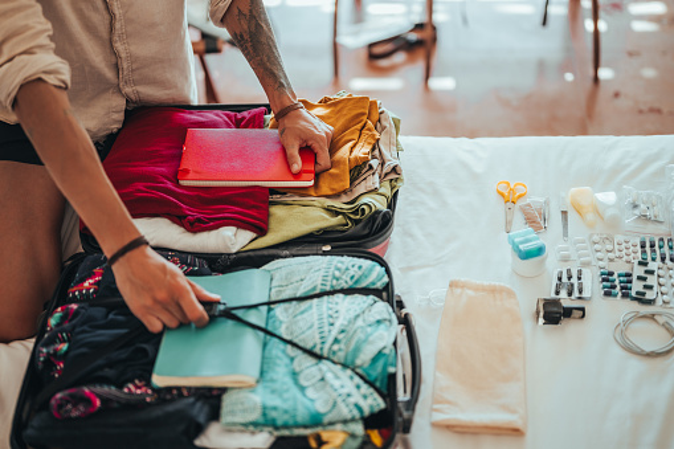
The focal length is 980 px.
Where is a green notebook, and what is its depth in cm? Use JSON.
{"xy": [217, 338], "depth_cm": 141.0}
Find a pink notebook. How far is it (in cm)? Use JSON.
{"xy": [240, 159], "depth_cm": 170.1}
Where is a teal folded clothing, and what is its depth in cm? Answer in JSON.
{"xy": [323, 335], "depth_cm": 140.1}
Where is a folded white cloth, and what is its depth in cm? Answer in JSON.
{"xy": [480, 360], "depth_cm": 153.6}
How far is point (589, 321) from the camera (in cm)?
158.0
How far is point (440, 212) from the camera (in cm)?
178.6
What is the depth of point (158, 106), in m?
1.85
